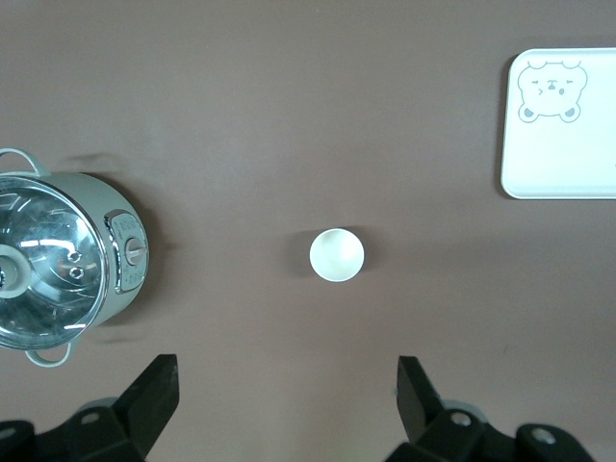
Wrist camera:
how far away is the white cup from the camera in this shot 23.8in
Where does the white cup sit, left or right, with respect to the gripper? right
